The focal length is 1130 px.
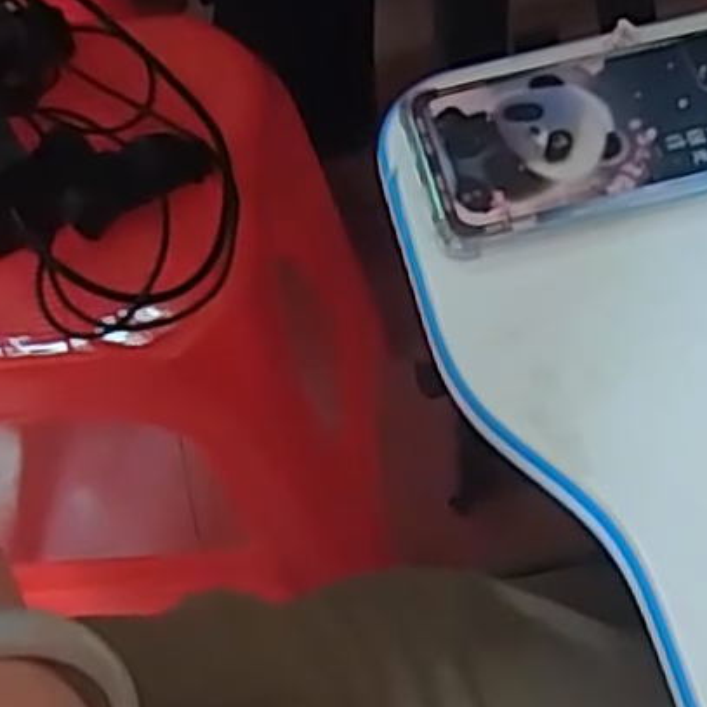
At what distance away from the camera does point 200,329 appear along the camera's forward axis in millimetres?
649

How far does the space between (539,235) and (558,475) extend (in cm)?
9.7

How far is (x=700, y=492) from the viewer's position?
1.247ft

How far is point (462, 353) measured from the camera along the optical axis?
407 mm

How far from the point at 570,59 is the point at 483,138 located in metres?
0.053

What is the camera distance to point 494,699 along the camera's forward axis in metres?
0.455

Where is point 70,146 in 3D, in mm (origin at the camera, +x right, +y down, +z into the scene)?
(-167, -122, 687)

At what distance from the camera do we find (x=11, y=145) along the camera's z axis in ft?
2.271

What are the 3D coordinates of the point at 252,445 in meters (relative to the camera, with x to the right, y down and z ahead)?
(-0.061, 0.057, 0.707)

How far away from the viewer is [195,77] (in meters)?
0.765

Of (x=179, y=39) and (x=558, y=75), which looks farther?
(x=179, y=39)

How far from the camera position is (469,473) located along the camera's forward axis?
107.2 cm

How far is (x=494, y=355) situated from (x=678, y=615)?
11.0 cm

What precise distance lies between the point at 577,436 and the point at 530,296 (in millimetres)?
58

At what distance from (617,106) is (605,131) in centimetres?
1.4

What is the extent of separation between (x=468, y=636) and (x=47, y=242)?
13.21 inches

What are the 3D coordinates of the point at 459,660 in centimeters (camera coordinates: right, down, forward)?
(4.4, 12.7, 46.4)

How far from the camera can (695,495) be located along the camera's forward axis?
380 mm

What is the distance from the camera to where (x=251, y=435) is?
2.304 feet
